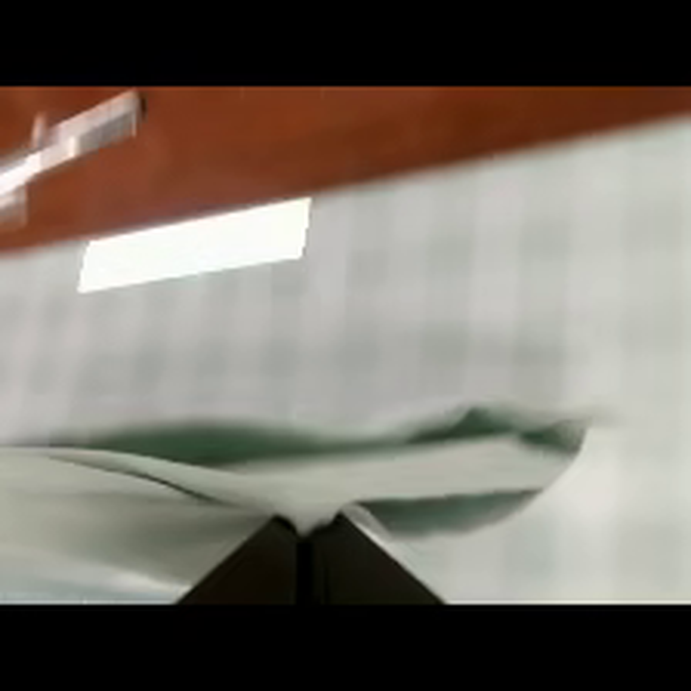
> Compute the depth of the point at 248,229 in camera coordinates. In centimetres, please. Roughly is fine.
73 cm.
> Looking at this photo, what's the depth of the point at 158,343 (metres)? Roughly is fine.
0.74 m.
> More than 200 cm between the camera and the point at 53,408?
No.
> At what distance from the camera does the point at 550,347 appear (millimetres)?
560 mm.
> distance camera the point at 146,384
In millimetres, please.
732 mm.
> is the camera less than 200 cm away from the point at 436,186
Yes.
